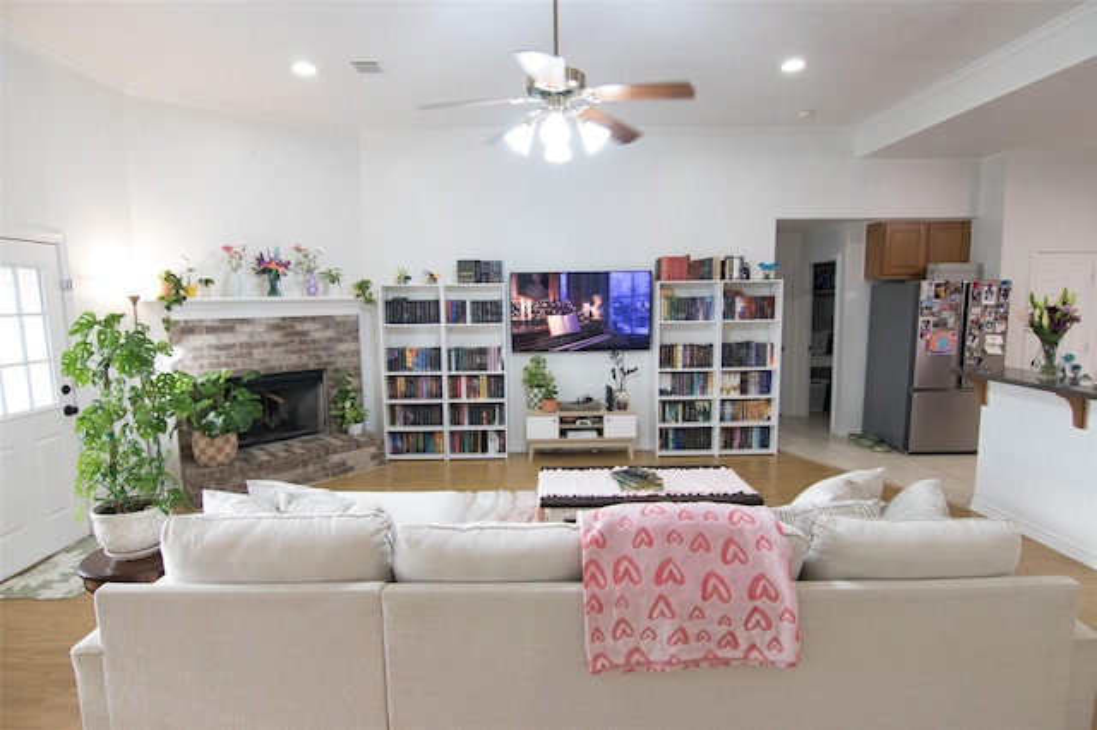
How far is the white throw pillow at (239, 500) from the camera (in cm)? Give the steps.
Endpoints: (202, 510), (277, 511)
Actual size ≈ 27.7 cm
Size in the image = sqrt((277 - 202)^2 + (511 - 510)^2) = 75 px
Focal length ≈ 550 px
Depth = focal length * actual size / size in the image = 550 * 27.7 / 75 = 203.1 cm
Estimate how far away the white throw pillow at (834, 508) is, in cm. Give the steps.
Endpoints: (776, 515), (883, 506)
Actual size ≈ 37.4 cm
Size in the image = sqrt((883 - 776)^2 + (515 - 506)^2) = 107 px
Depth = focal length * actual size / size in the image = 550 * 37.4 / 107 = 192.2 cm
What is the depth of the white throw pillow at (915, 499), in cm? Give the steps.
Endpoints: (883, 512), (949, 510)
Actual size ≈ 23.6 cm
Size in the image = sqrt((949 - 883)^2 + (512 - 510)^2) = 66 px
Depth = focal length * actual size / size in the image = 550 * 23.6 / 66 = 196.7 cm
